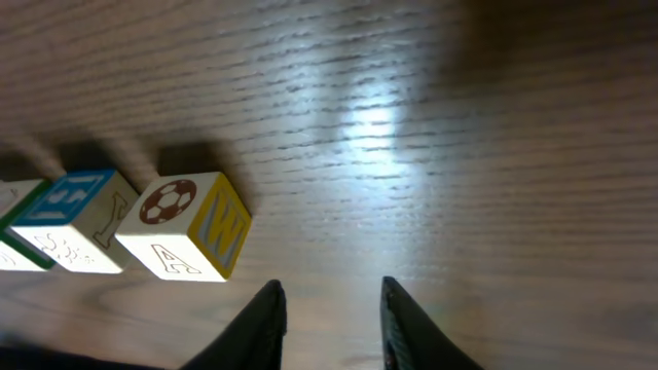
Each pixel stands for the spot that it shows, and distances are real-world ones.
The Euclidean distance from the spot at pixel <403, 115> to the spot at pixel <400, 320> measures 53mm.
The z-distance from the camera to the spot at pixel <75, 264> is 133mm.
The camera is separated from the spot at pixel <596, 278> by 128mm.
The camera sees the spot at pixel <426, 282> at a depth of 151mm.
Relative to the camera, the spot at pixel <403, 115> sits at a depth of 93mm.
